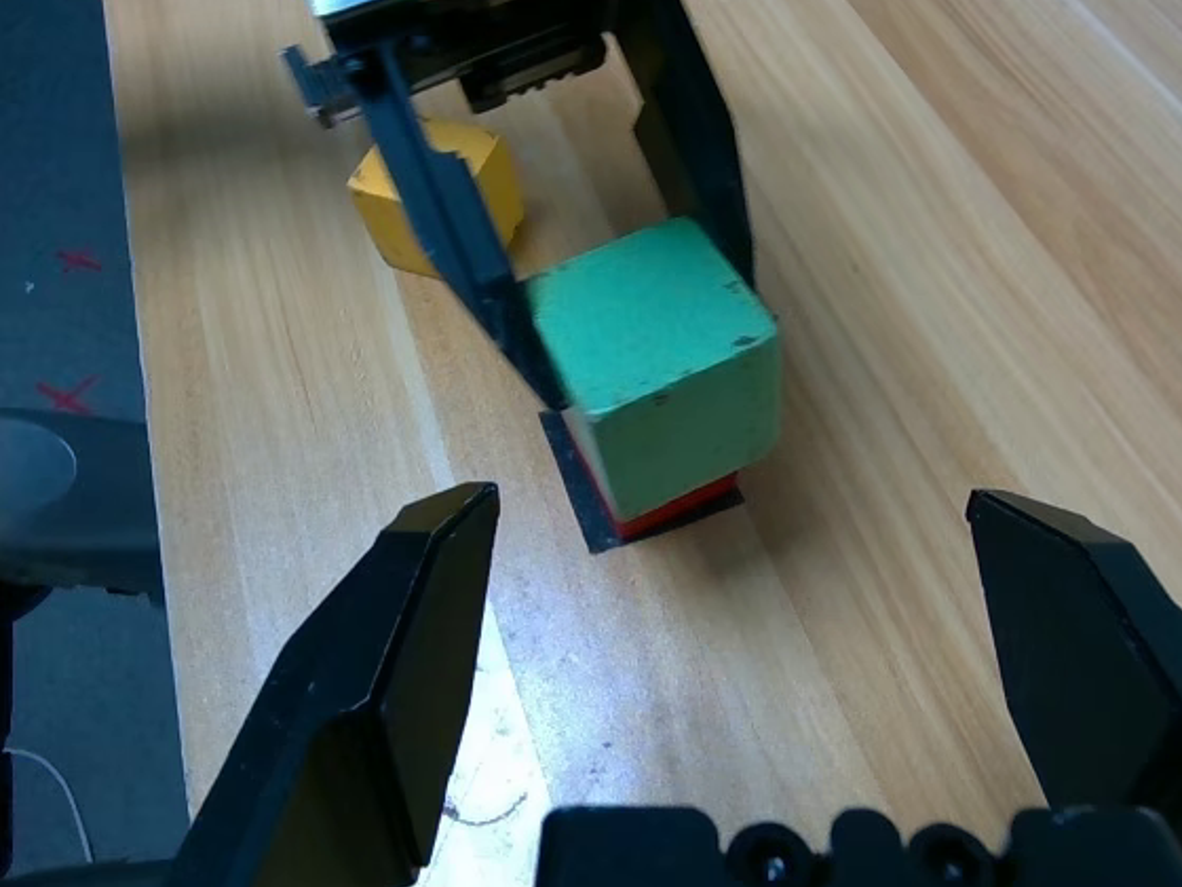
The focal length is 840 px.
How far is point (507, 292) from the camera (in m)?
0.166
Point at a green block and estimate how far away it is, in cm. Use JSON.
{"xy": [659, 338], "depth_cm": 16.3}
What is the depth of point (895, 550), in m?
0.244
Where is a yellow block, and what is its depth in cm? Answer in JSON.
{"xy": [486, 153], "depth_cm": 27.9}
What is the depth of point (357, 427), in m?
0.272
